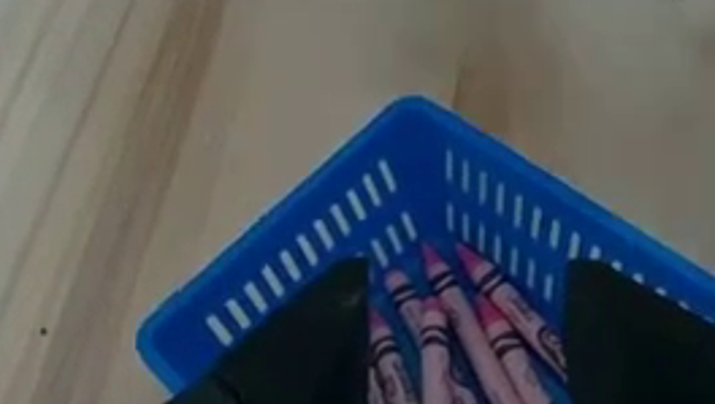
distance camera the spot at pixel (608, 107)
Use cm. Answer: The spot at pixel (608, 107) sits about 33 cm away.
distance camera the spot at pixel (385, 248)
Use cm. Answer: The spot at pixel (385, 248) sits about 29 cm away.
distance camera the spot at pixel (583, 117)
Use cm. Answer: The spot at pixel (583, 117) sits about 33 cm away.
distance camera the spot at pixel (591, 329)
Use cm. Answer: The spot at pixel (591, 329) sits about 9 cm away.
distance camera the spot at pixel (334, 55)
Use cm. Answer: The spot at pixel (334, 55) sits about 37 cm away.
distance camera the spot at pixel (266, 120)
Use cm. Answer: The spot at pixel (266, 120) sits about 36 cm away.
